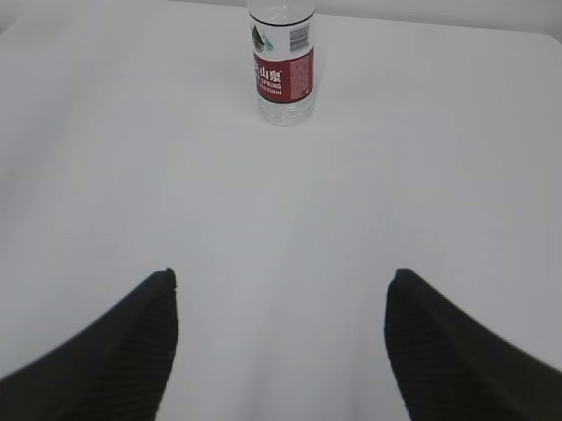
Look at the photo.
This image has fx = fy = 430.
What distance separates pixel (248, 278) from the camera? I need it in centimetres. A rough figure will do. Tell me briefly.
=> Around 37 centimeters.
Is pixel (467, 139) at less than 97 centimeters from the camera? Reply YES or NO.
=> YES
Is pixel (91, 57) less than 80 centimeters from the camera? Reply YES or NO.
=> YES
Give the depth of pixel (399, 37) relative to the camera. I need it in centimetres. A rough figure will do. Tell me briefly.
=> Maybe 59 centimeters.
Depth estimate for pixel (76, 313), please. I need it in centimetres. A rough figure will do. Answer in a sentence.
=> Pixel (76, 313) sits about 35 centimeters away.
What's the distance from my viewpoint to pixel (321, 108)? I need it in centimetres. A rough figure will do. Answer in a sentence.
=> The camera is 50 centimeters from pixel (321, 108).
How far off is pixel (529, 380) from whoever took this picture? I need it in centimetres. A rough figure will do. Tell me briefly.
=> 7 centimeters from the camera.
